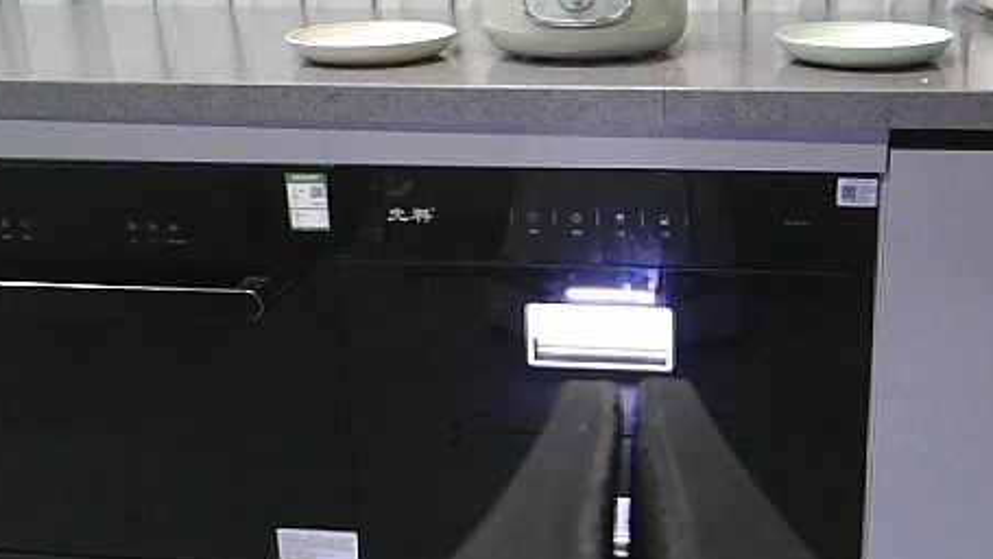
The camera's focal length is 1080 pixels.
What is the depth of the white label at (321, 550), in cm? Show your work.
True size ≈ 10.0 cm
Edges: (278, 550), (359, 550)
Size in pixels = 359 - 278 = 81 px
Depth = focal length * true size / size in pixels = 1080 * 10.0 / 81 = 133.3 cm
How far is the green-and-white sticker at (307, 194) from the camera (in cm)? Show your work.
True size ≈ 6.6 cm
Edges: (306, 174), (309, 233)
Size in pixels = sqrt((309 - 306)^2 + (233 - 174)^2) = 59 px
Depth = focal length * true size / size in pixels = 1080 * 6.6 / 59 = 120.8 cm
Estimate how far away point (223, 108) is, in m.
1.156
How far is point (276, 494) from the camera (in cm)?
129.7
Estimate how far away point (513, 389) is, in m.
1.227
